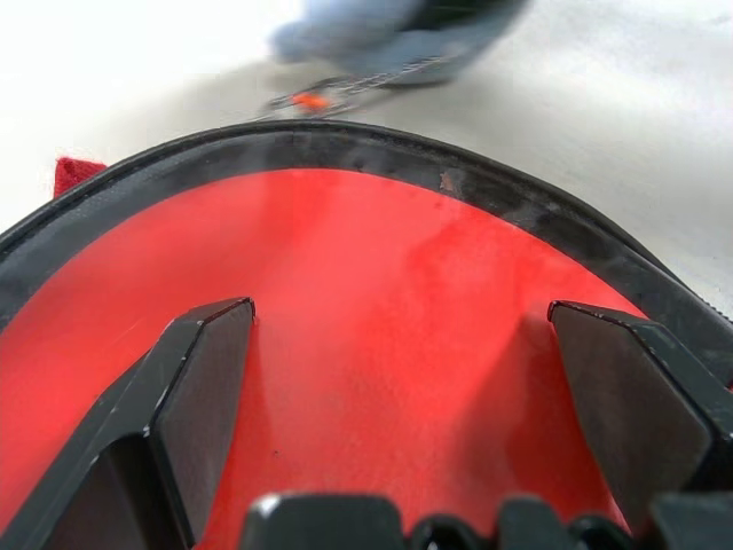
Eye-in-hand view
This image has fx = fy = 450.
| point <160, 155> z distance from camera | 135 mm. |
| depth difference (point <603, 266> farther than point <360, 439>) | 30 mm. |
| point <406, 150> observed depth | 145 mm. |
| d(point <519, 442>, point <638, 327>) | 35 mm. |
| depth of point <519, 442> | 94 mm. |
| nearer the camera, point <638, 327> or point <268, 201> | Point <638, 327>. |
